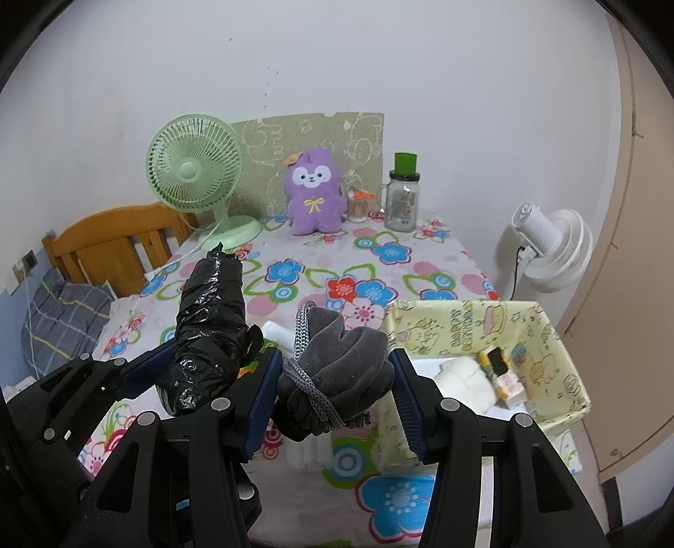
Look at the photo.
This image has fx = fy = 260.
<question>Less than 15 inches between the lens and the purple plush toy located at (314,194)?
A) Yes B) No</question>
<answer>B</answer>
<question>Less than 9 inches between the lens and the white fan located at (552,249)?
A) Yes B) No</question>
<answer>B</answer>
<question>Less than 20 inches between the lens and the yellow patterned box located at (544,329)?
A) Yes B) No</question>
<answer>A</answer>
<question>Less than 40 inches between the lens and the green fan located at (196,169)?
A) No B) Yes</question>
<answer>B</answer>
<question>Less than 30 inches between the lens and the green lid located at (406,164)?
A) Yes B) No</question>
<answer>A</answer>
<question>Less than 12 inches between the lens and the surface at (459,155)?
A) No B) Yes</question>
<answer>A</answer>
